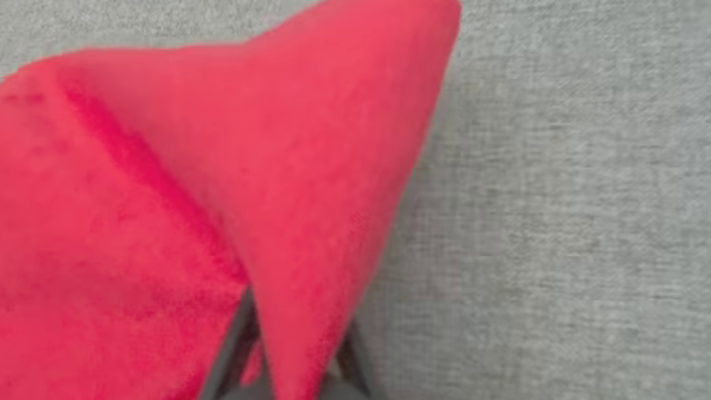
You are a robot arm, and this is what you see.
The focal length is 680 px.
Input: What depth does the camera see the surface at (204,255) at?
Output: Along the camera's viewing axis, the surface at (204,255) is 13.2 centimeters out.
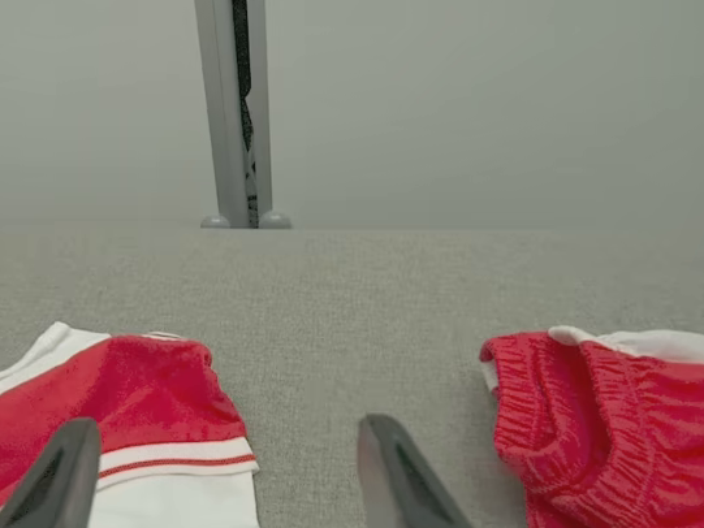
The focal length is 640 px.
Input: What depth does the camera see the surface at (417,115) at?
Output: Along the camera's viewing axis, the surface at (417,115) is 72.6 centimeters out.
